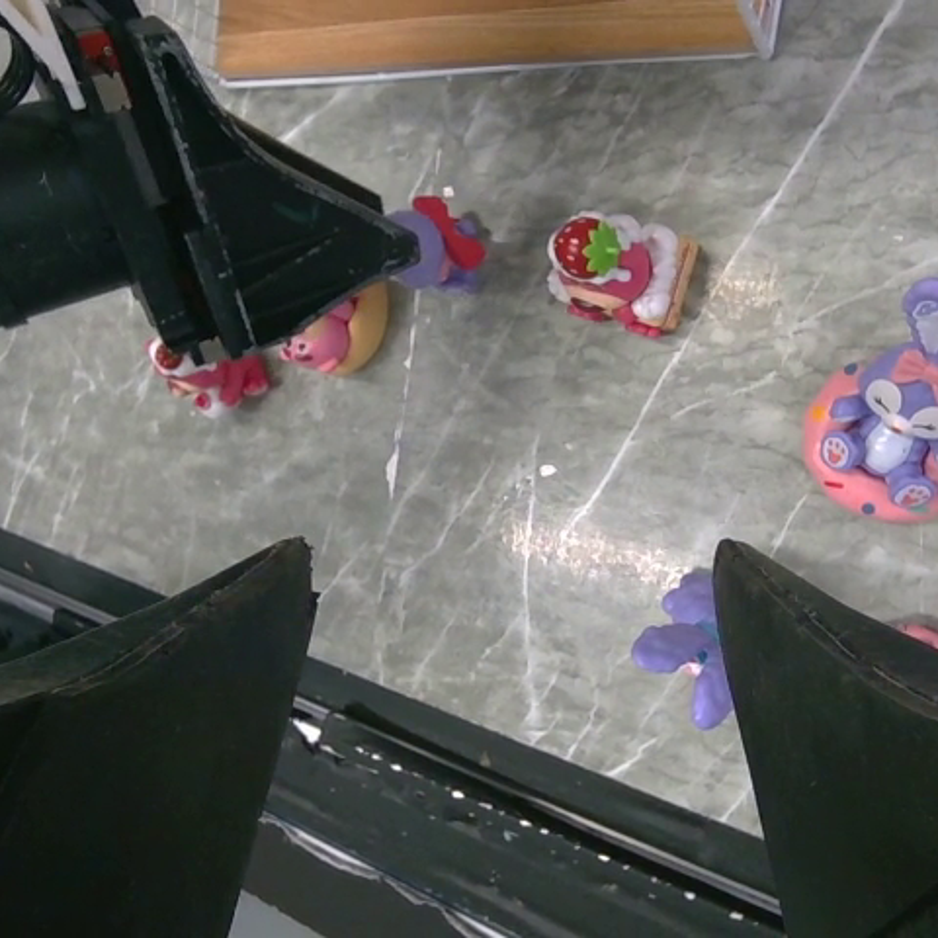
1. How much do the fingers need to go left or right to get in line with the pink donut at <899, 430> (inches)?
I need to move sideways to line up with the pink donut at <899, 430>, and the move is 5.0 in to the right.
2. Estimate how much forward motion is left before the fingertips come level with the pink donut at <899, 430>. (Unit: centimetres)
Moving straight along its axis, the tool tip reaches the level of the pink donut at <899, 430> after 9.4 cm.
